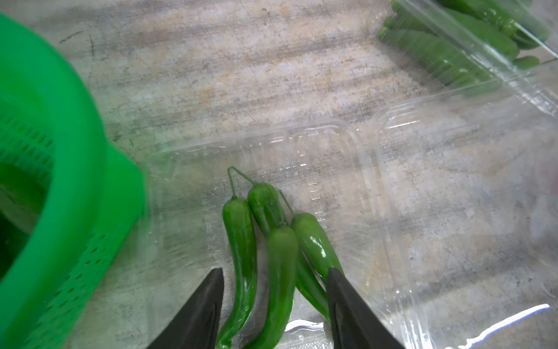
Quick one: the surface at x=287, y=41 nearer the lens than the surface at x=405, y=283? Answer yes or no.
No
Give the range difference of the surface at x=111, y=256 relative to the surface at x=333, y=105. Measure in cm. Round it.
-4
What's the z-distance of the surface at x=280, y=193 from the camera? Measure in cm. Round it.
16
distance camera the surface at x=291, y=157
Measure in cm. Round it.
17
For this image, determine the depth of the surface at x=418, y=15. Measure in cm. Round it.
16
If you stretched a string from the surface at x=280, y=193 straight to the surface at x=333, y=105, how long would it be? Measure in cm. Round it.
9
